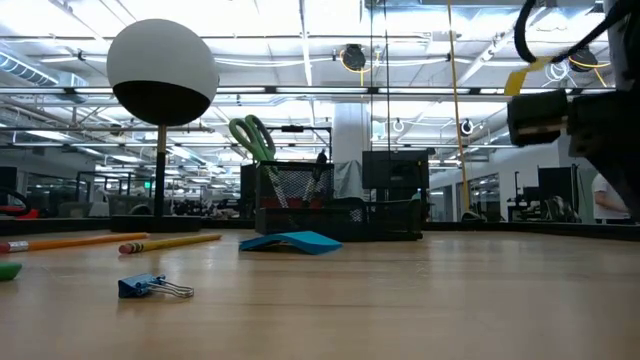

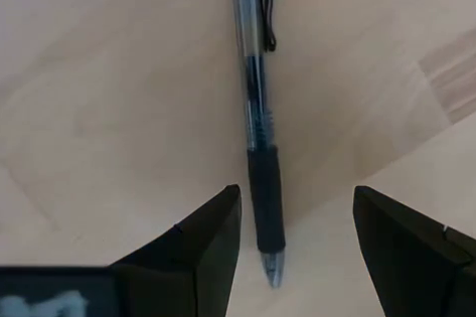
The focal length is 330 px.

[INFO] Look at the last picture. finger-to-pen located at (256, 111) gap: 3.4 cm.
